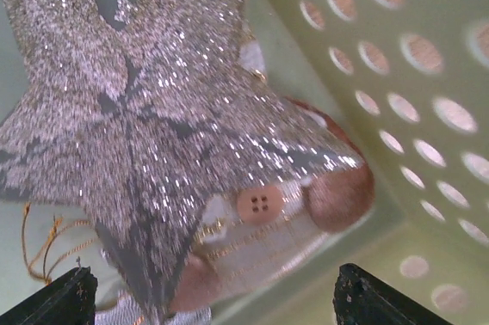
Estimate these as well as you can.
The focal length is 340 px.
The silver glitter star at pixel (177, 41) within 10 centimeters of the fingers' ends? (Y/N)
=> Y
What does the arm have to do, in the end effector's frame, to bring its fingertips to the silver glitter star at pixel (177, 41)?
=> left by 0.8 centimeters, up by 6.5 centimeters, forward by 0.8 centimeters
